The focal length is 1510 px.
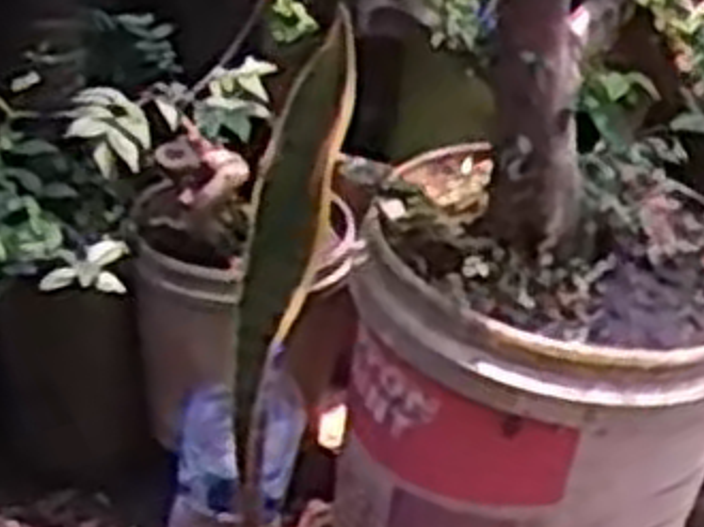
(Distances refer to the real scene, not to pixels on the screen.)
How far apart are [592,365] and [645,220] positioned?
0.699 feet

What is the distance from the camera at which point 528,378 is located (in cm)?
105.1

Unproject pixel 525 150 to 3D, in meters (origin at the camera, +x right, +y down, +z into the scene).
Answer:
(0.123, -0.080, 1.091)

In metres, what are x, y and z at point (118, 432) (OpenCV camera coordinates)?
(-0.223, 0.161, 1.429)

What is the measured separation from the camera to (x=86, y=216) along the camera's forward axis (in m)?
1.31

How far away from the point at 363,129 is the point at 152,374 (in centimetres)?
38.1

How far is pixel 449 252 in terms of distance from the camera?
1.14 meters

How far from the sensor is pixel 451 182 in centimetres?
124.6

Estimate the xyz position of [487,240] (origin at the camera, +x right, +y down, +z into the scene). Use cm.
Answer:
(9.9, -1.7, 112.2)

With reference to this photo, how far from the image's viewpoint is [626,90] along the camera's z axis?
4.323 feet

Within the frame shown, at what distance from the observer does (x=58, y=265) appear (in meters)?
1.14

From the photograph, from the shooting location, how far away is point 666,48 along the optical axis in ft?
4.41

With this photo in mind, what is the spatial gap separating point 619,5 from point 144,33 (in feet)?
1.46

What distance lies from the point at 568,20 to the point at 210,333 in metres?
0.45

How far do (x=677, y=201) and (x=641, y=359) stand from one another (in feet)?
0.73

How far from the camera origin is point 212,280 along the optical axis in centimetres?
130.1

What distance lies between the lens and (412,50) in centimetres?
153.2

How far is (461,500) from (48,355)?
0.44 meters
